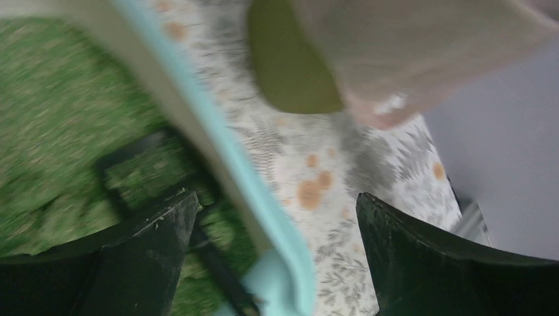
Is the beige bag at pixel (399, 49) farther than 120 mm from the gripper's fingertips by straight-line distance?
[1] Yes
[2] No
1
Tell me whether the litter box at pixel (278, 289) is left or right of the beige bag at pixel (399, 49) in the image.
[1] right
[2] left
2
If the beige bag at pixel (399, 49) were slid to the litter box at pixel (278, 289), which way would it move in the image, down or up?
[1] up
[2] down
2
